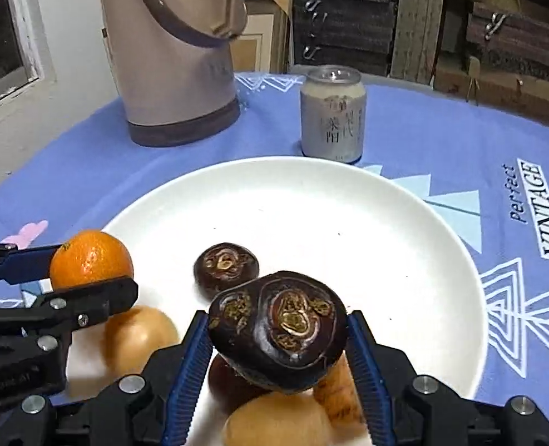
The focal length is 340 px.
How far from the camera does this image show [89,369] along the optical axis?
0.525 ft

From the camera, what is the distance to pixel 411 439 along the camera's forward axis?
2.32 inches

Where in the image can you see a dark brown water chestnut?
[278,331]

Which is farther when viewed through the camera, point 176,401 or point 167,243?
point 167,243

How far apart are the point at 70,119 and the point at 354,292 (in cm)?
140.0

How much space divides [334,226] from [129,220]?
0.508 feet

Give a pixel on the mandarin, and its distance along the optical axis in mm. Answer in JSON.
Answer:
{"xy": [91, 258], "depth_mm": 150}

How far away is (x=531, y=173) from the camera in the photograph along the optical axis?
0.315 meters

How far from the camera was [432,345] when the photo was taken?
172mm

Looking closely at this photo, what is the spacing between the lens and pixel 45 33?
935 mm

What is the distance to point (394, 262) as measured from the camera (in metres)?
0.224

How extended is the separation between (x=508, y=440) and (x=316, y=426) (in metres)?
0.081

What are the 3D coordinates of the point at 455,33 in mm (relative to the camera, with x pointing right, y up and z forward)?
(752, 803, 1124)

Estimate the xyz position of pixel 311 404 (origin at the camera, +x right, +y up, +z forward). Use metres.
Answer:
(0.015, -0.072, 0.122)

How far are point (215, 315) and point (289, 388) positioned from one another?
3.5cm

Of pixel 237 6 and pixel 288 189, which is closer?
pixel 288 189

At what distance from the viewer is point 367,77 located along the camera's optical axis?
1.193 meters

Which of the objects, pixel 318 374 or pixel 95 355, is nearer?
pixel 318 374

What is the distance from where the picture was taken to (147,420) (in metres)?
0.065
